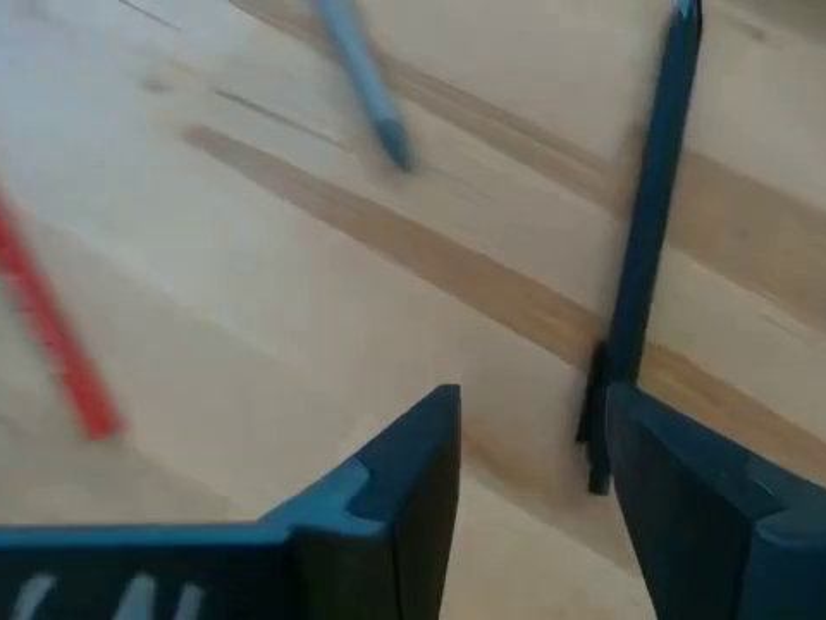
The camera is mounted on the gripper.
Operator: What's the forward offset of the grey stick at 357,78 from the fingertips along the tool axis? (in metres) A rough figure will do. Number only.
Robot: 0.09
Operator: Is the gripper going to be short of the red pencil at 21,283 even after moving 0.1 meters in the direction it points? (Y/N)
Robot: N
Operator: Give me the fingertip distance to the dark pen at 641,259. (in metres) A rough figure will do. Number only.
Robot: 0.07
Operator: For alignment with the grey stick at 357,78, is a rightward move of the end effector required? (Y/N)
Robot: N
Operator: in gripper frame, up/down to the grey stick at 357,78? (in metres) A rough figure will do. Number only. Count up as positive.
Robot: 0.06
